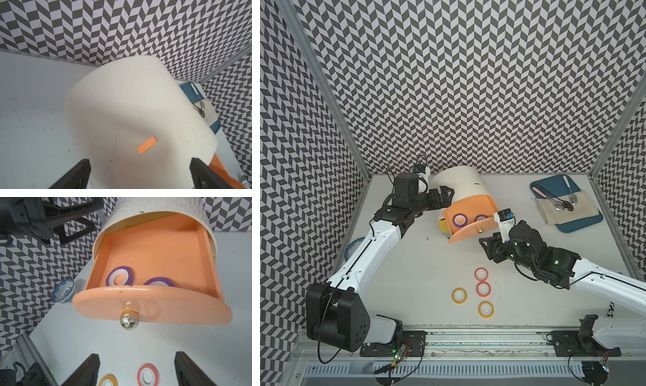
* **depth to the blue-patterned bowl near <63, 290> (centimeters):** 53.0
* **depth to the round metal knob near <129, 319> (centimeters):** 11.4
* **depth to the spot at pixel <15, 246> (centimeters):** 44.1
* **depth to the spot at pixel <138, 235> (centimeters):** 21.9
